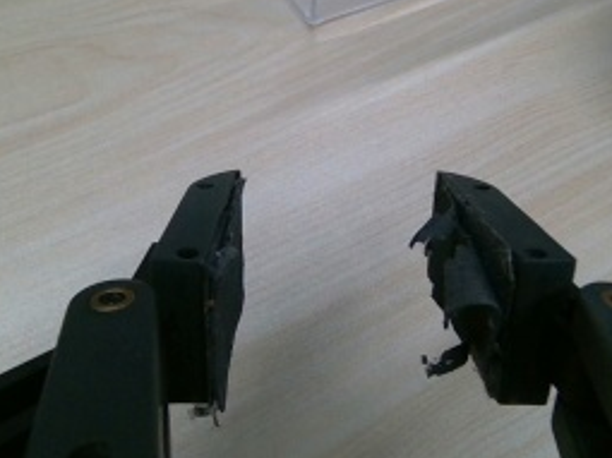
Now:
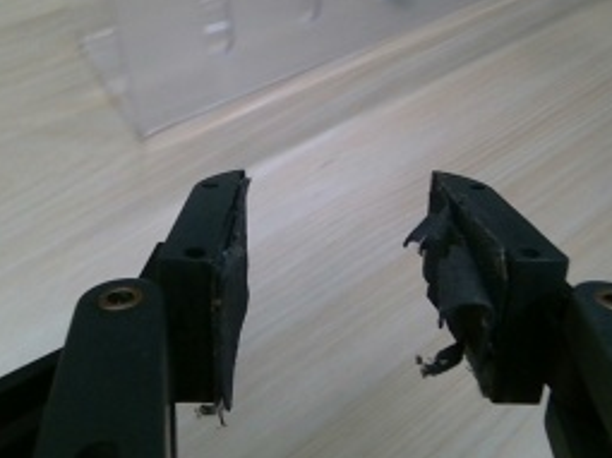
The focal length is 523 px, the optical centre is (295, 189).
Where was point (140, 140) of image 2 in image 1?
[309, 28]
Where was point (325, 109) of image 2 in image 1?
[503, 11]
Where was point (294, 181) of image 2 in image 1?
[475, 81]
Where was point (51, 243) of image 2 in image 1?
[227, 121]
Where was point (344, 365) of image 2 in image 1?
hidden
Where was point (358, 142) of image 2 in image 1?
[542, 47]
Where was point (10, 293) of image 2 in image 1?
[190, 165]
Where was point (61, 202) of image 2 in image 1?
[233, 83]
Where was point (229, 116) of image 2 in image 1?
[400, 11]
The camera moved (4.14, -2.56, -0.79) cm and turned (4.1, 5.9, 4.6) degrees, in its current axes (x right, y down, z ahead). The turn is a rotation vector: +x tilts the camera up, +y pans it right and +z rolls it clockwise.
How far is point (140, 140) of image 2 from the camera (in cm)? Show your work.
In image 1: (309, 28)
Lens distortion: small
Corrected for the turn = (309, 28) rotated by (-4.1, -5.9, -4.6) degrees = (244, 69)
Parallax in x = 244 − 140 = 104 px
Pixels from centre = 244 − 295 = -51 px
Depth = (focal length × move right − pixels from centre × move ahead) ÷ parallax = (523 × 4.14 − (-51) × (-0.79)) ÷ 104 = (2165.22 − 40.29) ÷ 104 = 2124.93 ÷ 104 = 20.4 cm
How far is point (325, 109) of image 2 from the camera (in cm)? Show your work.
In image 1: (503, 11)
Lens distortion: small
Corrected for the turn = (503, 11) rotated by (-4.1, -5.9, -4.6) degrees = (427, 44)
Parallax in x = 427 − 325 = 102 px
Pixels from centre = 427 − 295 = 132 px
Depth = (focal length × move right − pixels from centre × move ahead) ÷ parallax = (523 × 4.14 − 132 × (-0.79)) ÷ 102 = (2165.22 − (-104.28)) ÷ 102 = 2269.5 ÷ 102 = 22.2 cm
